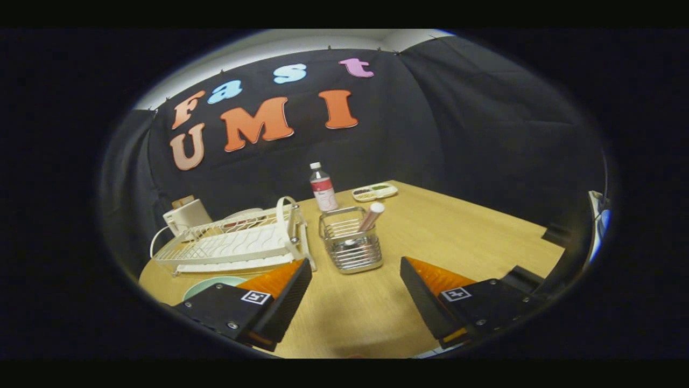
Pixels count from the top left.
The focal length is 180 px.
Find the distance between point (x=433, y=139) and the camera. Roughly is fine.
80 cm

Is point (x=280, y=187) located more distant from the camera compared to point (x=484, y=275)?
yes

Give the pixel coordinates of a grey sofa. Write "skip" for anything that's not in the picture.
skip

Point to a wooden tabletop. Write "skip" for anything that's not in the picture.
(x=473, y=237)

